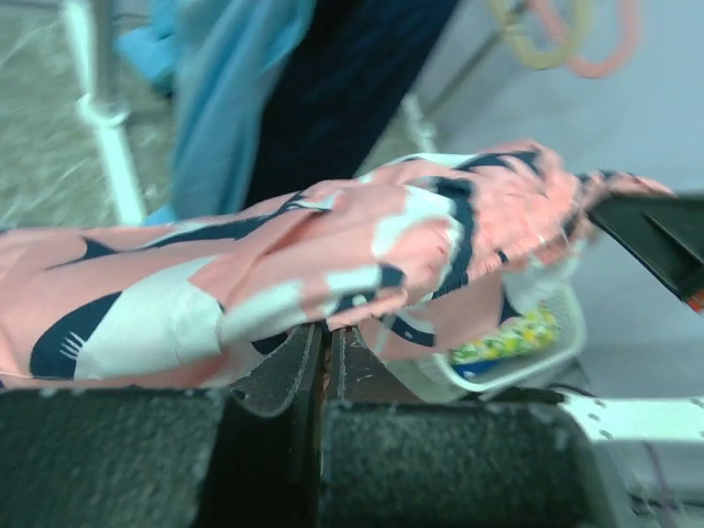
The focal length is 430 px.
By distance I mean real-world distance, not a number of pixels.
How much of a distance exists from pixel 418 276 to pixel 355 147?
30.8cm

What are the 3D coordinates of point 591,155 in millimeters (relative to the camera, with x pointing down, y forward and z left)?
(-189, 727, -410)

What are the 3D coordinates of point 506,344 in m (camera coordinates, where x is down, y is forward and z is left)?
(0.118, 0.650, -0.236)

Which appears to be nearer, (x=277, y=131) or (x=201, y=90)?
(x=201, y=90)

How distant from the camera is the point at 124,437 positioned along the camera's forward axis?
0.104 ft

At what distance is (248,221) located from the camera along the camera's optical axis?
159mm

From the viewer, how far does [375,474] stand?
0.030 m

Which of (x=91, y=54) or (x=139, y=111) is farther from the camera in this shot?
(x=139, y=111)

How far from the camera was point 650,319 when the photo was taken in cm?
70.8

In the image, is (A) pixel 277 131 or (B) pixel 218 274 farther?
(A) pixel 277 131

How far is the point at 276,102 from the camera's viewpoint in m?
0.415

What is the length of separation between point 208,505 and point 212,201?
1.339ft

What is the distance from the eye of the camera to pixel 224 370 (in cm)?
13.9

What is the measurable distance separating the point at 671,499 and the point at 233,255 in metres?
0.938

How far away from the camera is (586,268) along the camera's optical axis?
776 millimetres

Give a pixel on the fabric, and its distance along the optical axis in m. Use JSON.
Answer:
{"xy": [330, 253], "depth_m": 0.132}

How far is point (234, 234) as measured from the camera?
0.498 ft

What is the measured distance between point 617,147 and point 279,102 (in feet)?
1.887
